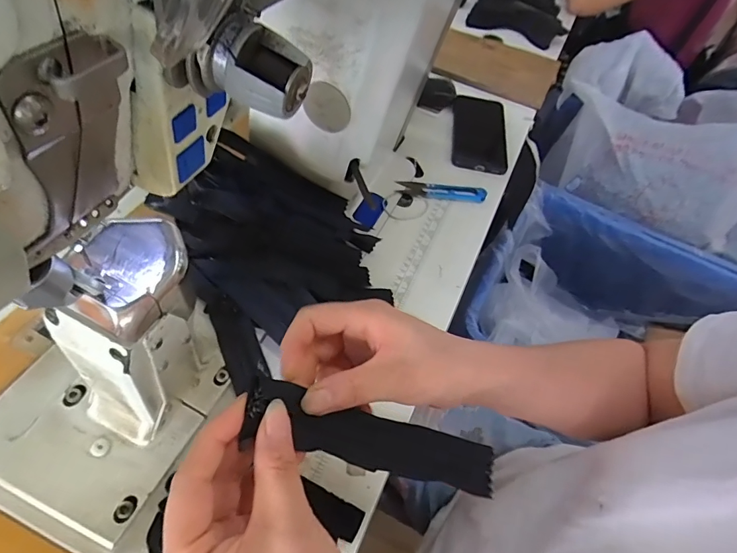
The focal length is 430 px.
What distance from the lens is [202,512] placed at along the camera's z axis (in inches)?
7.61

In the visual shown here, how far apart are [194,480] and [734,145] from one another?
43.78 inches

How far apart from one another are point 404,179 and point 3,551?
0.517m

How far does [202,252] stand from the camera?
40.7 centimetres

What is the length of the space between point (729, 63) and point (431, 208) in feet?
3.704

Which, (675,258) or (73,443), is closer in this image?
(73,443)

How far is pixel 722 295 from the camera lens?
0.874m

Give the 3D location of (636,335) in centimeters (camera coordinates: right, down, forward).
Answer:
(61.6, 13.6, 99.1)

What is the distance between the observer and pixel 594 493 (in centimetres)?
28.5

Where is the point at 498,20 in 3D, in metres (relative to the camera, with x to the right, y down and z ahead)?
(0.296, -0.581, 0.982)

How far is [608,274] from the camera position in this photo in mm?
901

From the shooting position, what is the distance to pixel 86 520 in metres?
0.305

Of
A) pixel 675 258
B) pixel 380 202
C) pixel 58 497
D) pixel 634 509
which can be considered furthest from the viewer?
pixel 675 258

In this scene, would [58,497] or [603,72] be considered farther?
[603,72]

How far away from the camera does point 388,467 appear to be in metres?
0.263

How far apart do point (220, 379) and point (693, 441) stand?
343 mm

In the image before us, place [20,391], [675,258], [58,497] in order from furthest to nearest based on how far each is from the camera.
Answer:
[675,258]
[20,391]
[58,497]

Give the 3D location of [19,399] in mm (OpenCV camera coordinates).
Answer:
(-273, 96, 338)

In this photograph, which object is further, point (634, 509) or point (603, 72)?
point (603, 72)

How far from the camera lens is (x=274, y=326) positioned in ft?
1.315

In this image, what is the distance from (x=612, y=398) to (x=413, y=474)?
20.3 cm

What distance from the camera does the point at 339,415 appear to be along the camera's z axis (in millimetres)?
254

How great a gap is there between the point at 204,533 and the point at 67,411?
213 mm
